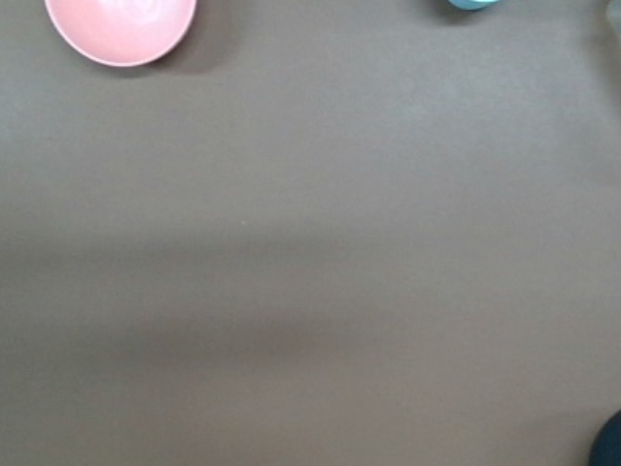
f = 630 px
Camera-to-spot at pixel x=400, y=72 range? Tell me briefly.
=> The depth is 596 mm.
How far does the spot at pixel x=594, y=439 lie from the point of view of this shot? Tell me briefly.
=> About 629 mm.
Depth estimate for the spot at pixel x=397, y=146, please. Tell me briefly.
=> 606 mm or so.
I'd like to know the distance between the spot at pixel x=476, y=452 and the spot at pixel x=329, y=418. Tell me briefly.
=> I get 160 mm.
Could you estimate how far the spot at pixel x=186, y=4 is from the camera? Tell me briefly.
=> Maybe 580 mm.
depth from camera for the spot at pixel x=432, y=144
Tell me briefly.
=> It's about 603 mm away.
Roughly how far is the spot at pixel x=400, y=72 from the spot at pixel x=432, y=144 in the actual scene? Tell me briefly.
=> Close to 76 mm.
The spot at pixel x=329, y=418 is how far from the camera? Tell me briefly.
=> Estimated at 654 mm.
